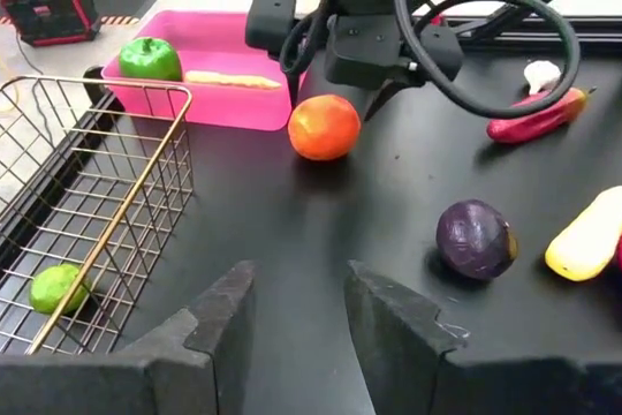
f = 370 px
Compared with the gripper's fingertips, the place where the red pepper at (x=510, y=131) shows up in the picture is higher.
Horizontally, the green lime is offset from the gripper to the left.
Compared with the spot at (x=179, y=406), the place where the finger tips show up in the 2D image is higher.
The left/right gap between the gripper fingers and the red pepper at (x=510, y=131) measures 26 centimetres to the right.
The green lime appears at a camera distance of 33 centimetres.
